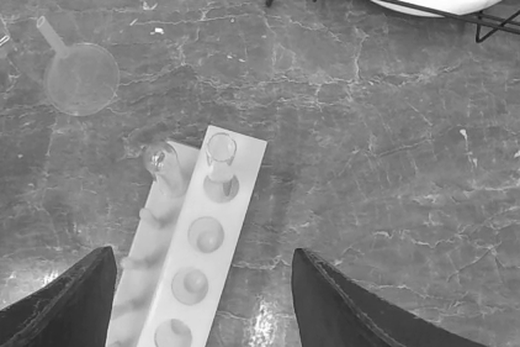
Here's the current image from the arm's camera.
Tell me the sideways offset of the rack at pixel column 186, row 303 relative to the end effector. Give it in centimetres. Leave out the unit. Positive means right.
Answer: -1.1
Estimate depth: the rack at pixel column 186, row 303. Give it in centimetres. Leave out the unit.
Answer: 28.6
